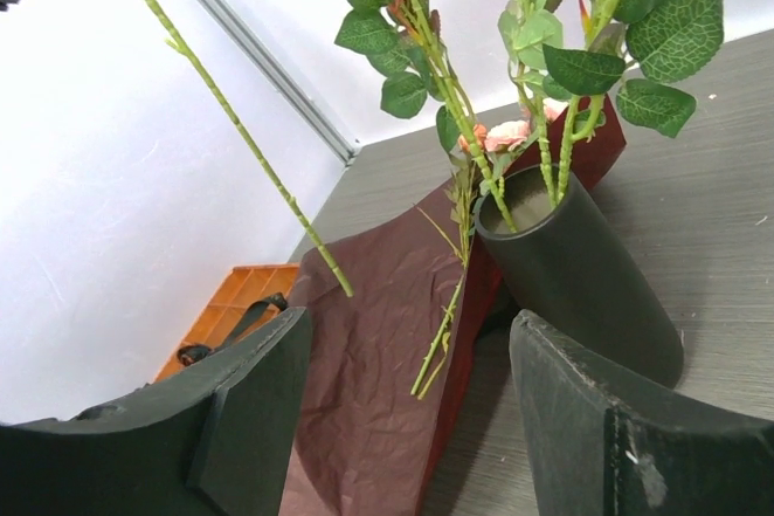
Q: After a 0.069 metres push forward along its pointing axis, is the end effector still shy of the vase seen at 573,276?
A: yes
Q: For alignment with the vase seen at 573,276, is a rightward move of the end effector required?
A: yes
